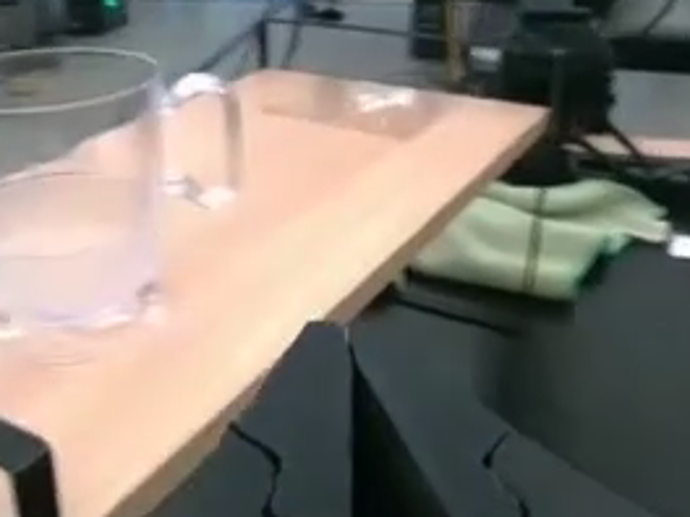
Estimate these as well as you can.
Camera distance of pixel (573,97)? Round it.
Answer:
73 cm.
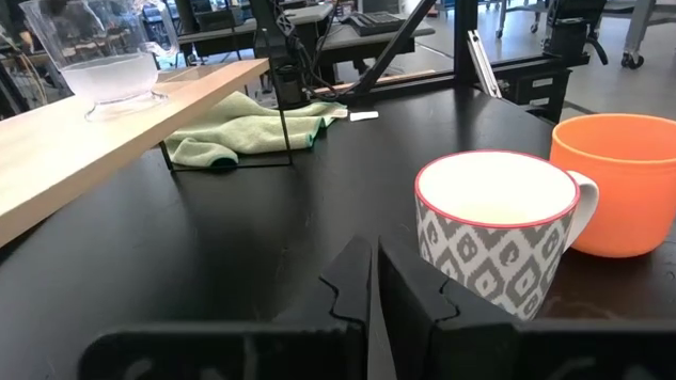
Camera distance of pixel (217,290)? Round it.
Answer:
30 cm.
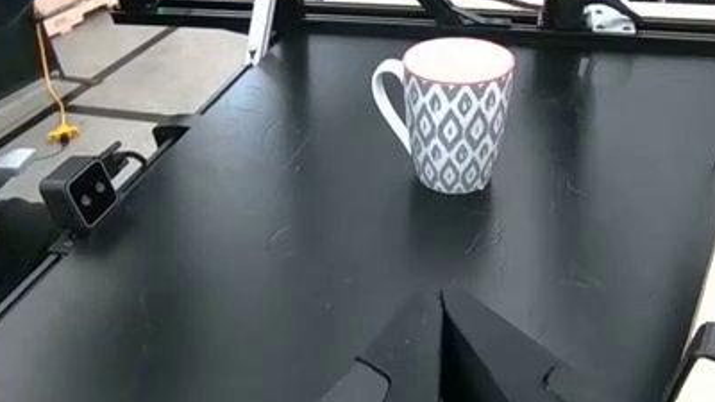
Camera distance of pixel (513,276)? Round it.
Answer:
39 cm.
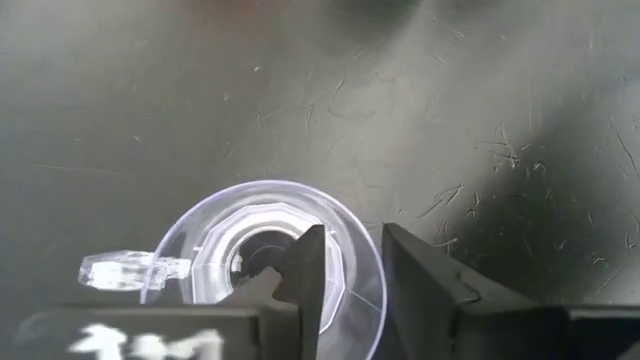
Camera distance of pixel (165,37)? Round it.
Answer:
18 cm.
